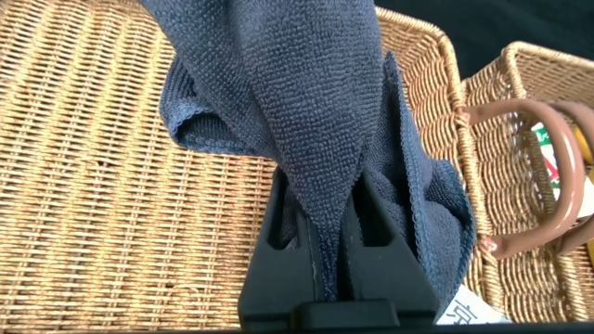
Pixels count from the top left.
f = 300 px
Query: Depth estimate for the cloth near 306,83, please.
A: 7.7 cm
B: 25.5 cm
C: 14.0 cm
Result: A
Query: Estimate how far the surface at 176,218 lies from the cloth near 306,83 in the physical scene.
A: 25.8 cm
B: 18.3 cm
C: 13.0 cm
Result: B
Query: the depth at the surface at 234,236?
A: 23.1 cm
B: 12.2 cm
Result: A
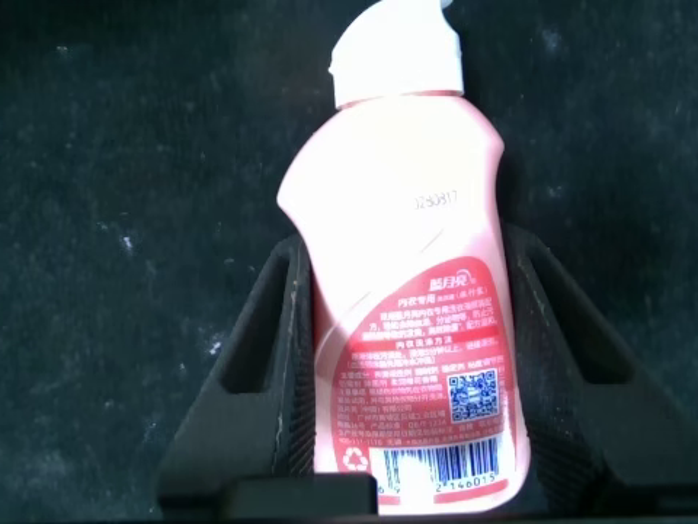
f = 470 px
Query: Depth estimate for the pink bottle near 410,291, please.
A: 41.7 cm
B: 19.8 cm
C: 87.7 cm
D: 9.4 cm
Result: D
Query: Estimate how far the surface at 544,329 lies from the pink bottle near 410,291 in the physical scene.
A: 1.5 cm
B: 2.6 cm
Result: B
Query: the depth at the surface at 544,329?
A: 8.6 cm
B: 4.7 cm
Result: A
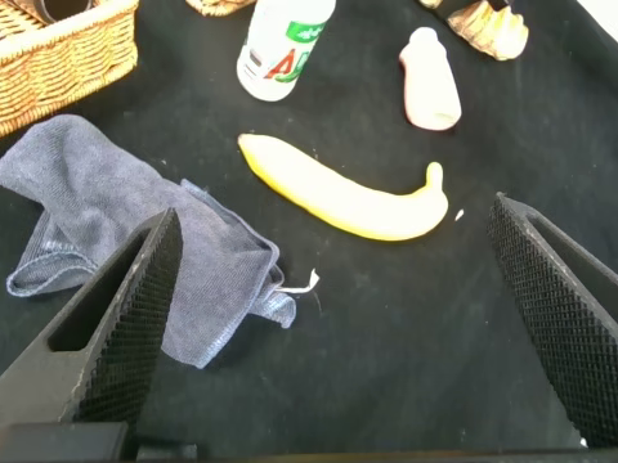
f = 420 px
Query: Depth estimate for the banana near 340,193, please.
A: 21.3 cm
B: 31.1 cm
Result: B
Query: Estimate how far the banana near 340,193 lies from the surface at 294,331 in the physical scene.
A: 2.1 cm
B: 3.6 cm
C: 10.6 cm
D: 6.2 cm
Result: C
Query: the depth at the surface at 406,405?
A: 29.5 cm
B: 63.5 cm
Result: A
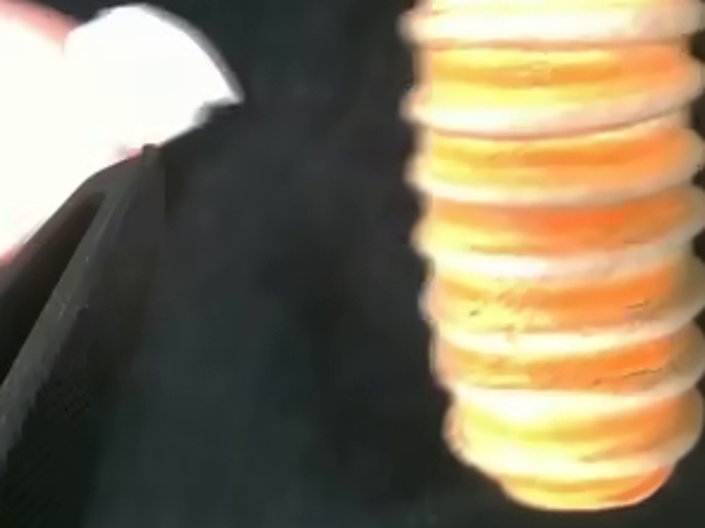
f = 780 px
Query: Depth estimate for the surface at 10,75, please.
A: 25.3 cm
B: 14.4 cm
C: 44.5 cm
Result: B
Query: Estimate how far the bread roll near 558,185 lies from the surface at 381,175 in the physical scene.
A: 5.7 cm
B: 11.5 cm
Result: A
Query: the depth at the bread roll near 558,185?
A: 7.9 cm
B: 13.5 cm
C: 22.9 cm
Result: B
